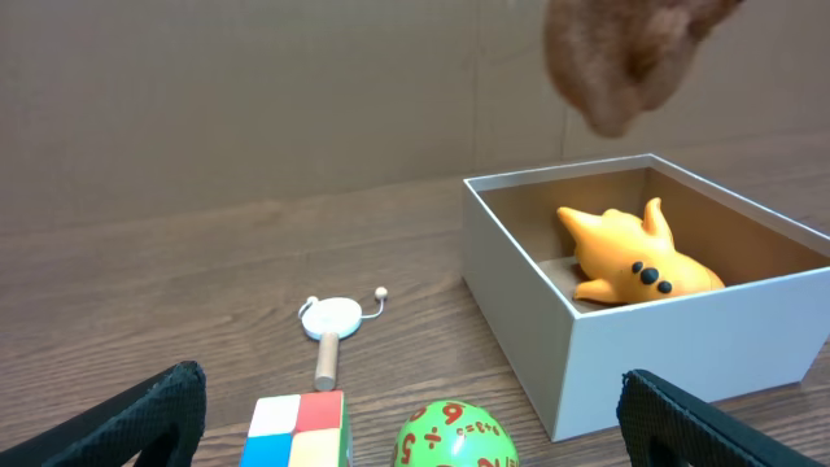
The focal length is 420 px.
If the gripper moved a little to the right in this view, would it get closer to the wooden handle at pixel (330, 341)?
Answer:
no
To fix the centring error on the brown plush animal at pixel (620, 43), should the camera be rotated right or left?
Answer:
right
I want to add a text label beside the small colour cube at pixel (301, 430) on its side facing the gripper. Should it go to the right or left of the small colour cube at pixel (301, 430)?
Answer:
right
If this photo were turned upside down, would the brown plush animal at pixel (620, 43) show up to the right or left of the small colour cube at pixel (301, 430)?
Answer:
left
If the photo is trimmed a little at a time from the bottom, which of the small colour cube at pixel (301, 430) or the wooden handle at pixel (330, 341) gets cut off first?
Answer:
the small colour cube
Reading the picture upward from its lower edge, which comes last, the brown plush animal at pixel (620, 43) or the small colour cube at pixel (301, 430)?
Answer:
the brown plush animal
